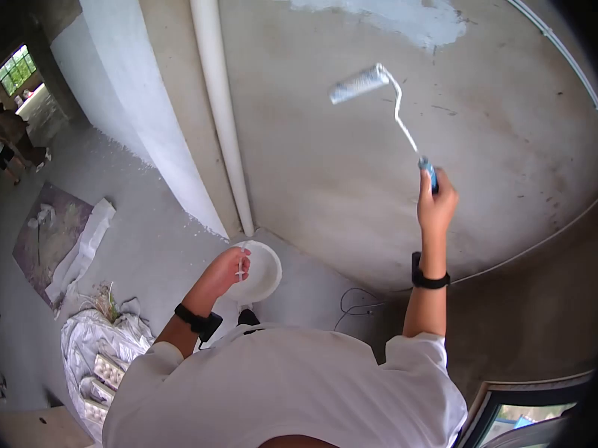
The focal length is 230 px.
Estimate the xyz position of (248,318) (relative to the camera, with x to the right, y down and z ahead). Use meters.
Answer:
(-0.292, 0.565, 1.263)

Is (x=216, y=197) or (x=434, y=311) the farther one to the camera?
(x=216, y=197)

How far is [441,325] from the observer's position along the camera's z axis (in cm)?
37.5

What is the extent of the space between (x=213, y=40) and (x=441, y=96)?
0.600 meters

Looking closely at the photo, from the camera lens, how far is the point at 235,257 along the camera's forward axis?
45.8cm

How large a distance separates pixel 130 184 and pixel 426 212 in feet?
7.138

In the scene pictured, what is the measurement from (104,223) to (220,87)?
1.579 m

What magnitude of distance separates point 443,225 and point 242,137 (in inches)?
30.99

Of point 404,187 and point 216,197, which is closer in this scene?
point 404,187

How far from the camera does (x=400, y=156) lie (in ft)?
1.879

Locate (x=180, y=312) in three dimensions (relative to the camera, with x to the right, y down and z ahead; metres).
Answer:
(-0.224, 0.173, 0.377)

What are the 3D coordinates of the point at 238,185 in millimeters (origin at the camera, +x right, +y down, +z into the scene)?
(-304, -193, 1123)

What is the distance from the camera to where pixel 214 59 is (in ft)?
1.676

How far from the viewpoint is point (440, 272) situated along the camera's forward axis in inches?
15.00

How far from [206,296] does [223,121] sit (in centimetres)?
61.8

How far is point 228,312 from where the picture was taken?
3.945 ft

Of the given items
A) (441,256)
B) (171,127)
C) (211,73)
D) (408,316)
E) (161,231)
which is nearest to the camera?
(441,256)

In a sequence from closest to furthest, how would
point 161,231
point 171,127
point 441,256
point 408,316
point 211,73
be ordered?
point 441,256
point 408,316
point 211,73
point 171,127
point 161,231

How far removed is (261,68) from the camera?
515mm

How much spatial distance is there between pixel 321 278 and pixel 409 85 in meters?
1.364

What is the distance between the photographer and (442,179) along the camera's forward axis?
34.4 cm

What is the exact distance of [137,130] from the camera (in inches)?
33.66
